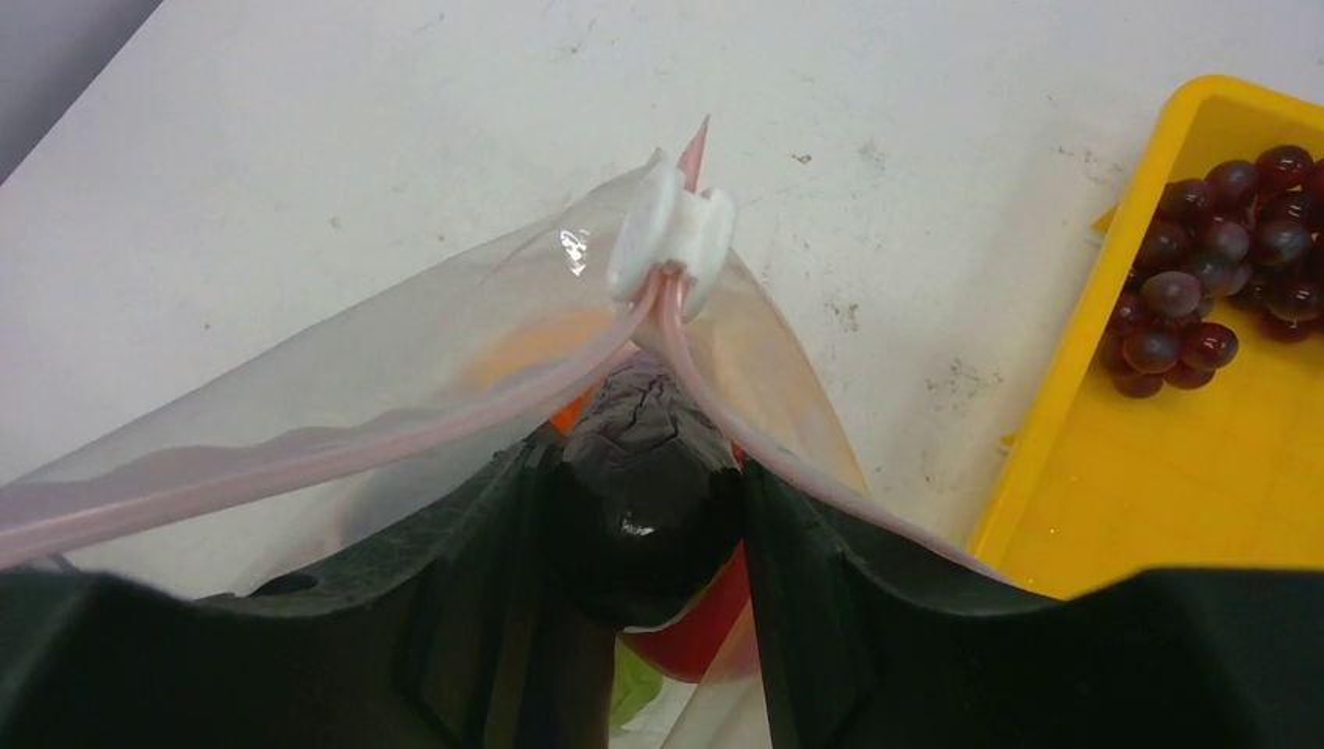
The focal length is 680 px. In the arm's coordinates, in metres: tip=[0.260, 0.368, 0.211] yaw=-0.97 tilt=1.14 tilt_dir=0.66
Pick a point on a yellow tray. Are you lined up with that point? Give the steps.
Yellow tray: at (1170, 479)
Spot straight below the gripper: (643, 456)
Offset right in the image: about 0.224 m
Offset up in the image: about 0.012 m (as if seen from straight overhead; perspective puts the point's pixel below the landing spot)
Image right, in the arm's axes = (cos(yaw), sin(yaw)) = (cos(-0.97), sin(-0.97)) = (0.565, -0.825)
Image up, in the arm's axes = (-sin(yaw), cos(yaw)) = (0.825, 0.565)
Move = offset right * image right + offset up * image up = 0.224 * (0.565, -0.825) + 0.012 * (0.825, 0.565) = (0.136, -0.178) m
New position = tip + move = (0.260, 0.368) + (0.136, -0.178) = (0.396, 0.190) m
Distance to move = sqrt(0.136^2 + (-0.178)^2) = 0.224 m
Lined up (within 0.02 m)? 0.224 >= 0.02, so no
